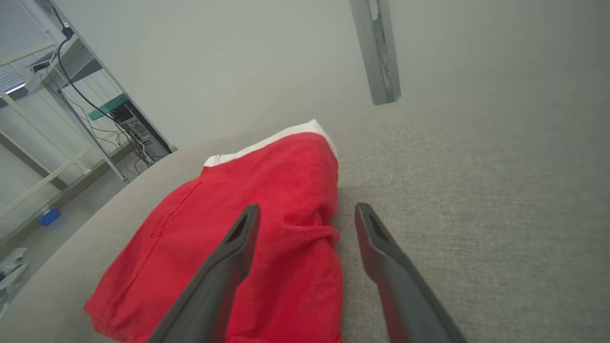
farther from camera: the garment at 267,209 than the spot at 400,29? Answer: No
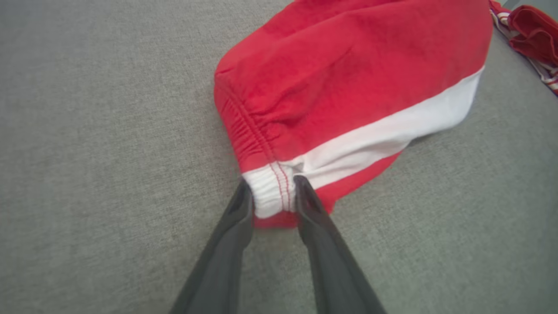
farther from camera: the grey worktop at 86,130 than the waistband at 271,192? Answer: Yes
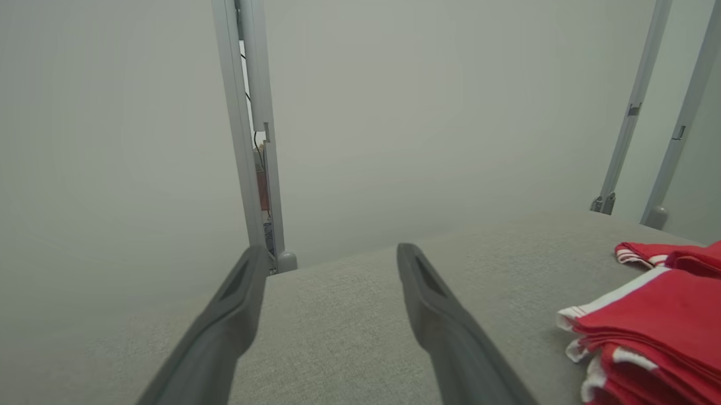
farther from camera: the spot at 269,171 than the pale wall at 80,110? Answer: Yes
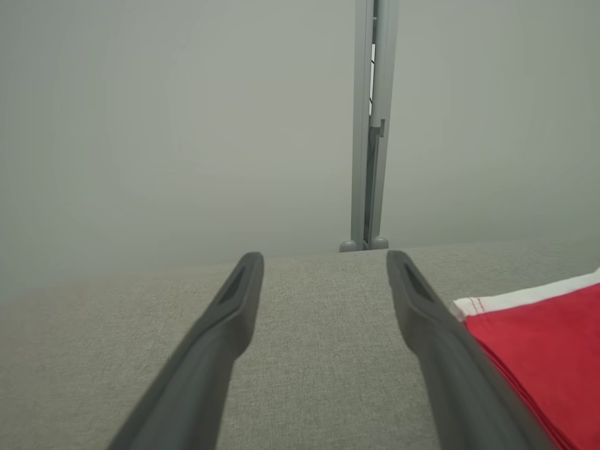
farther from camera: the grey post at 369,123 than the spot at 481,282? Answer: Yes
